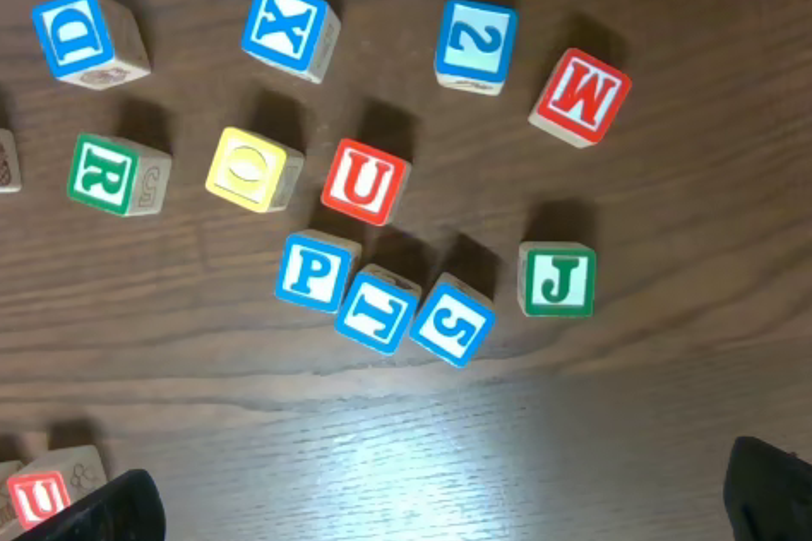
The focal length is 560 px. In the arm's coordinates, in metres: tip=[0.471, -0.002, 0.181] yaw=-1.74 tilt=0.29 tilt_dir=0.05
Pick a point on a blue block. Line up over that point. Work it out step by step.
Blue block: pixel (454, 322)
Going straight down, the gripper lands at: (448, 324)
Offset right in the image ≈ 0.002 m
Offset up in the image ≈ 0.001 m
Image right, in the arm's axes = (cos(yaw), sin(yaw)) = (cos(-1.74), sin(-1.74)) = (-0.168, -0.986)
Image up, in the arm's axes = (-sin(yaw), cos(yaw)) = (0.986, -0.168)
Move = offset right · image right + offset up · image up = 0.002 · (-0.168, -0.986) + 0.001 · (0.986, -0.168) = (0.001, -0.002) m
New position = tip + move = (0.471, -0.002) + (0.001, -0.002) = (0.472, -0.004) m
Length of the move = √(0.001² + (-0.002)²) = 0.002 m
Lined up before moving (within 0.02 m)? 0.002 < 0.02, so yes
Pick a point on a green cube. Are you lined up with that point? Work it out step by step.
Green cube: pixel (557, 264)
Going straight down, the gripper lands at: (448, 324)
Offset right in the image ≈ 0.047 m
Offset up in the image ≈ 0.028 m
Image right, in the arm's axes = (cos(yaw), sin(yaw)) = (cos(-1.74), sin(-1.74)) = (-0.168, -0.986)
Image up, in the arm's axes = (-sin(yaw), cos(yaw)) = (0.986, -0.168)
Move = offset right · image right + offset up · image up = 0.047 · (-0.168, -0.986) + 0.028 · (0.986, -0.168) = (0.020, -0.051) m
New position = tip + move = (0.471, -0.002) + (0.020, -0.051) = (0.491, -0.053) m
Length of the move = √(0.020² + (-0.051)²) = 0.055 m
Lined up (within 0.02 m)? 0.055 ≥ 0.02, so no
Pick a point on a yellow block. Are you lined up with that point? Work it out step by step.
Yellow block: pixel (249, 161)
Going straight down, the gripper lands at: (448, 324)
Offset right in the image ≈ -0.088 m
Offset up in the image ≈ 0.071 m
Image right, in the arm's axes = (cos(yaw), sin(yaw)) = (cos(-1.74), sin(-1.74)) = (-0.168, -0.986)
Image up, in the arm's axes = (-sin(yaw), cos(yaw)) = (0.986, -0.168)
Move = offset right · image right + offset up · image up = -0.088 · (-0.168, -0.986) + 0.071 · (0.986, -0.168) = (0.085, 0.075) m
New position = tip + move = (0.471, -0.002) + (0.085, 0.075) = (0.556, 0.073) m
Length of the move = √(0.085² + 0.075²) = 0.113 m
Lined up (within 0.02 m)? 0.113 ≥ 0.02, so no
